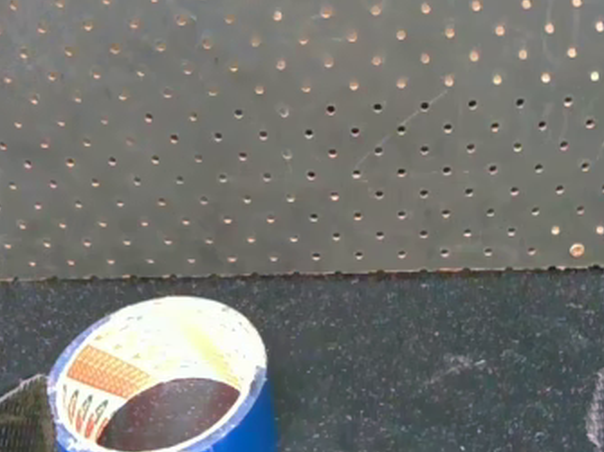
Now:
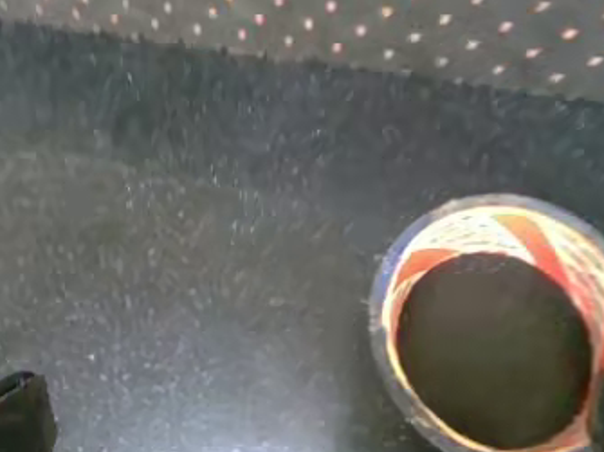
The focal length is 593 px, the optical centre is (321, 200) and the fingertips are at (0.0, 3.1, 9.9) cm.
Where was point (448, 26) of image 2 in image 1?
[147, 228]
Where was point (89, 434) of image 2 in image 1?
out of view
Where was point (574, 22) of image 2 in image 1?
[227, 211]
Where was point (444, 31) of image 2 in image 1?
[145, 233]
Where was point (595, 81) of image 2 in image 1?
[258, 257]
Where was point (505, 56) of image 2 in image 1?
[193, 247]
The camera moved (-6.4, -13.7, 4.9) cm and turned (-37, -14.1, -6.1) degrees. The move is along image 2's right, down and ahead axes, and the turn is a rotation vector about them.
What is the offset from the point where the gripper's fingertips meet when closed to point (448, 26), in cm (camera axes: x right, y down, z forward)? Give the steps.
In image 1: (147, 228)
Lens distortion: small
Without the rotation = (147, 228) rotated by (37, 14.1, 6.1) degrees = (304, -212)
Shift in y = -212 - 26 = -238 px
Pixels from centre = -212 - 200 = -412 px
Depth = (focal length · move down - pixels from centre · move ahead) / shift = (593 · (-13.7) - (-412) · 4.9) / (-238) = (-8124.1 - (-2018.8)) / (-238) = -6105.3 / (-238) = 25.7 cm
Right of the camera = (x - centre x) · depth / focal length = (448 - 321) · 25.7 / 593 = 5.5 cm
Down from the camera = (y - centre y) · depth / focal length = (26 - 200) · 25.7 / 593 = -7.5 cm
From the fingertips = (right, down, depth) - fingertips = (5.5, -7.5, 25.7) - (0.0, 3.1, 9.9) = (5.5, -10.6, 15.8) cm
Would closing now pinch that exact spot? no
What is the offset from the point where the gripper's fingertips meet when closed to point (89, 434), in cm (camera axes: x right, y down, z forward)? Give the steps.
In image 1: out of view, so can't triangulate
Estimated depth ≈ 25.2 cm
Right of the camera ≈ -9.9 cm
Down from the camera ≈ 10.1 cm
From the fingertips = (right, down, depth) - fingertips = (-9.9, 10.1, 25.2) - (0.0, 3.1, 9.9) = (-9.9, 7.0, 15.3) cm
Would closing now pinch that exact spot? no
